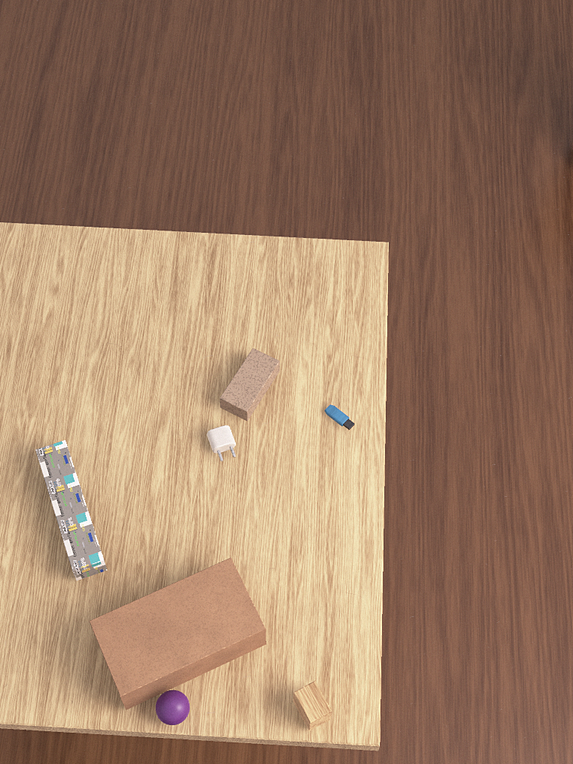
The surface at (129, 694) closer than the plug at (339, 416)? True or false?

True.

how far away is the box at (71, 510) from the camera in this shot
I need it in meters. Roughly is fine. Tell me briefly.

The camera is 1.6 m from the box at (71, 510).

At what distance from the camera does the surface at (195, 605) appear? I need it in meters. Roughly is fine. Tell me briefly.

About 1.5 m from the camera.

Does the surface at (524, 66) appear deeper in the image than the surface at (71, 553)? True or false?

True.

